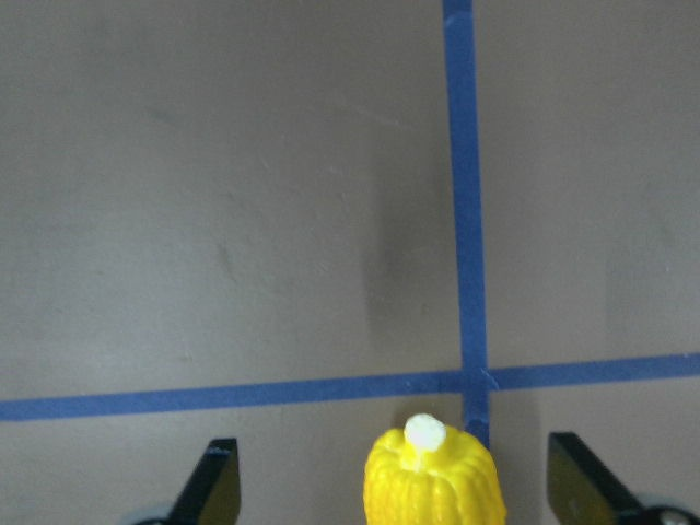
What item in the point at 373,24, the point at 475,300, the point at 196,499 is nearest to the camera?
the point at 196,499

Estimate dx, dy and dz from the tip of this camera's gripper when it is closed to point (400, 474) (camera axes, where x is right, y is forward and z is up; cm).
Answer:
(0.4, 1.0, -1.3)

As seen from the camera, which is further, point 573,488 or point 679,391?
point 679,391

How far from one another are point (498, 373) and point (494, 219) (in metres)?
0.061

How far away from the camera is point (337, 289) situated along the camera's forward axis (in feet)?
0.634

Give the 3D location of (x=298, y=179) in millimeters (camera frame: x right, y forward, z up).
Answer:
(-19, 184, 31)

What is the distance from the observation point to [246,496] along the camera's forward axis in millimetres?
217

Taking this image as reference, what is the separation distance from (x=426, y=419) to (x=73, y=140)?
0.163 meters

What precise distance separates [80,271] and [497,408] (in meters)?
0.172

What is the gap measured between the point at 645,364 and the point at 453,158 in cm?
11.0

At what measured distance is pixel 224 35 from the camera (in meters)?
0.174

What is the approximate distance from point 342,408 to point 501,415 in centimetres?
6.3

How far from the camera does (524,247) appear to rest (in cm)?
18.6

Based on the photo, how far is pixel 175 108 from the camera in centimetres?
18.0

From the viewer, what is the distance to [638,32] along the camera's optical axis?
0.550 feet

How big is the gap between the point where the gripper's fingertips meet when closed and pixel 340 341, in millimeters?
50

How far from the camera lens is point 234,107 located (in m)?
0.179

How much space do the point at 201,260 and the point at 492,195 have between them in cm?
11.1

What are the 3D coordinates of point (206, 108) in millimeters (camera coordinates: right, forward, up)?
(-51, 180, 55)

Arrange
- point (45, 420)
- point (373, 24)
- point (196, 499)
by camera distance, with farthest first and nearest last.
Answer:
point (45, 420)
point (373, 24)
point (196, 499)

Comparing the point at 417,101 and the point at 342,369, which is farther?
the point at 342,369

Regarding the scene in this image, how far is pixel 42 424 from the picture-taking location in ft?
0.701

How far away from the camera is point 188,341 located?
7.93 inches

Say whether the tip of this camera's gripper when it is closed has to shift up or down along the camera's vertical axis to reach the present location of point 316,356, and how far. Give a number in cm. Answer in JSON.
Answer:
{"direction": "up", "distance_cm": 2.2}

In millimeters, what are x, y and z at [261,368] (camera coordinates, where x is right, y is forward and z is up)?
(-36, 203, -41)

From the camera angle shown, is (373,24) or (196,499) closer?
(196,499)

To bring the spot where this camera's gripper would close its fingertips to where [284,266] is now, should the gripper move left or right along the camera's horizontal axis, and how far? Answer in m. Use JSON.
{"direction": "left", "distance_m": 0.037}
